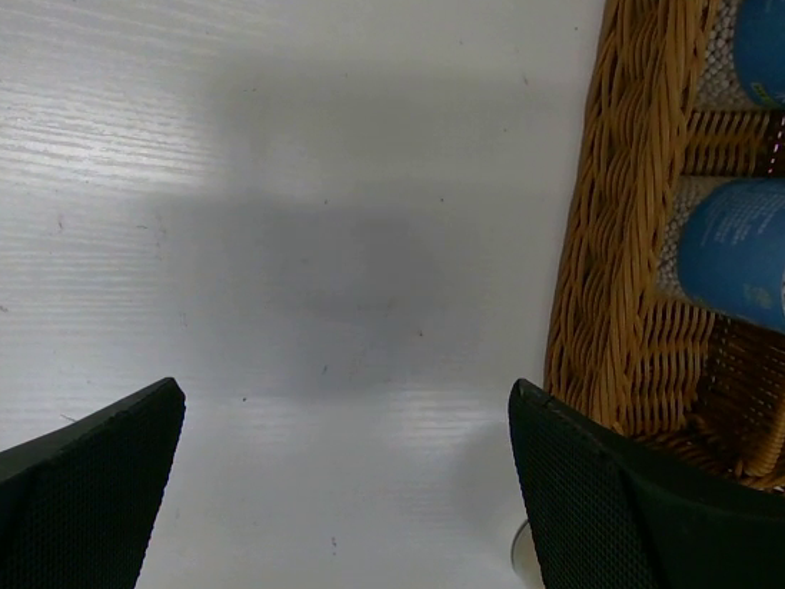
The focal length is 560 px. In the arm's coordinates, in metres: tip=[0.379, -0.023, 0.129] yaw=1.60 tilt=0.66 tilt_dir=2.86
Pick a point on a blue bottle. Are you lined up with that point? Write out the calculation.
Blue bottle: pixel (777, 40)
Going straight down, the gripper lands at: (293, 295)
Error right in the picture ≈ 0.168 m
Error up in the picture ≈ 0.103 m
Picture right, in the arm's axes = (cos(yaw), sin(yaw)) = (cos(1.60), sin(1.60)) = (-0.029, 1.000)
Picture up, in the arm's axes = (-sin(yaw), cos(yaw)) = (-1.000, -0.029)
Move = error right × picture right + error up × picture up = 0.168 × (-0.029, 1.000) + 0.103 × (-1.000, -0.029) = (-0.108, 0.165) m
New position = tip + move = (0.379, -0.023) + (-0.108, 0.165) = (0.271, 0.142) m
Distance to move = √((-0.108)² + 0.165²) = 0.197 m
Lined up (within 0.02 m)? 0.197 ≥ 0.02, so no
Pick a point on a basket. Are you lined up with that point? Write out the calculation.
Basket: pixel (608, 262)
Going straight down, the gripper lands at: (293, 295)
Error right in the picture ≈ 0.132 m
Error up in the picture ≈ 0.019 m
Picture right, in the arm's axes = (cos(yaw), sin(yaw)) = (cos(1.60), sin(1.60)) = (-0.029, 1.000)
Picture up, in the arm's axes = (-sin(yaw), cos(yaw)) = (-1.000, -0.029)
Move = error right × picture right + error up × picture up = 0.132 × (-0.029, 1.000) + 0.019 × (-1.000, -0.029) = (-0.023, 0.131) m
New position = tip + move = (0.379, -0.023) + (-0.023, 0.131) = (0.356, 0.108) m
Distance to move = √((-0.023)² + 0.131²) = 0.133 m
Lined up (within 0.02 m)? 0.133 ≥ 0.02, so no
